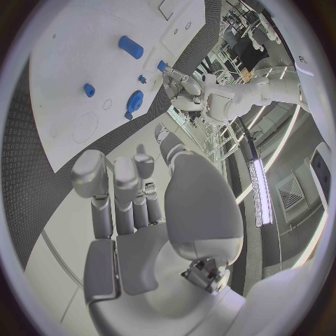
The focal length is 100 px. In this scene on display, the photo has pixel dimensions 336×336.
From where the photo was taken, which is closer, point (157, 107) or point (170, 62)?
point (170, 62)

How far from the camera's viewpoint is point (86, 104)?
11.8 centimetres

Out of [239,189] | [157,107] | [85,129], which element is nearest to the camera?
[85,129]

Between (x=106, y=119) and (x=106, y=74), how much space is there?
10.3cm

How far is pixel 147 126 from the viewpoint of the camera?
0.64 metres

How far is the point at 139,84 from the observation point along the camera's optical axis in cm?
21.6

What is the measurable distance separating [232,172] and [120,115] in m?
3.02

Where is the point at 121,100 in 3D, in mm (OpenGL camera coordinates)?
(-110, 136, -204)

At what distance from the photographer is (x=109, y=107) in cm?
18.1

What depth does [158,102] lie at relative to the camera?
45.0 cm

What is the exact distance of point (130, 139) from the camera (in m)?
0.52

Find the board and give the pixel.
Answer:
[69, 70]

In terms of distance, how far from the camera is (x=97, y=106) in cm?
14.7

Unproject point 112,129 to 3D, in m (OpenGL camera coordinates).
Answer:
(-0.161, 0.093, -0.257)

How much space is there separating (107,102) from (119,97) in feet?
0.11

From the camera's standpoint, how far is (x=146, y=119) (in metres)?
0.50

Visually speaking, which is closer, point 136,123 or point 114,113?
point 114,113

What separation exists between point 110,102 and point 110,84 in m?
0.04
